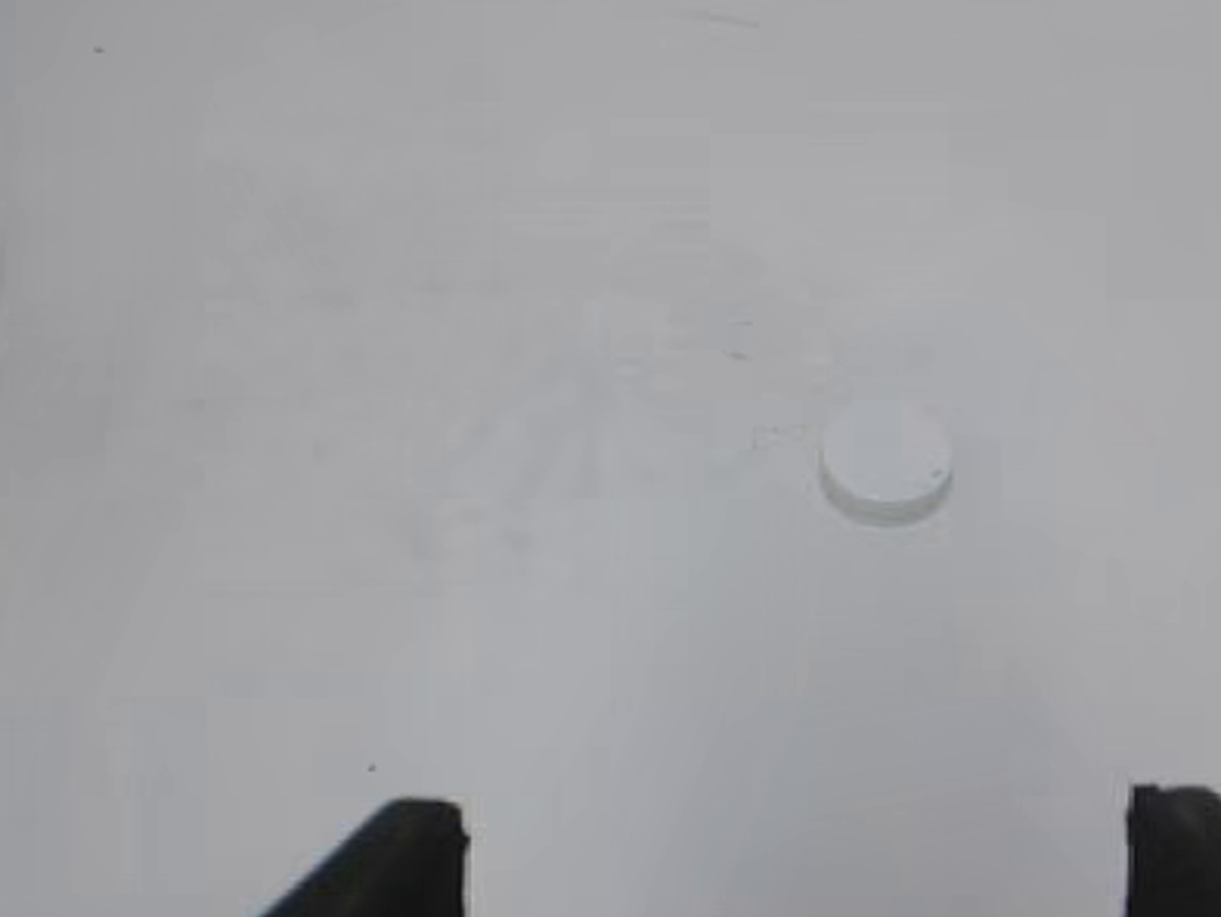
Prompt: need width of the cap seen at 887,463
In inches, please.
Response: It's about 1.6 inches across.

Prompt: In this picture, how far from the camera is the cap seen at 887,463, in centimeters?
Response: The depth is 44.9 centimeters.

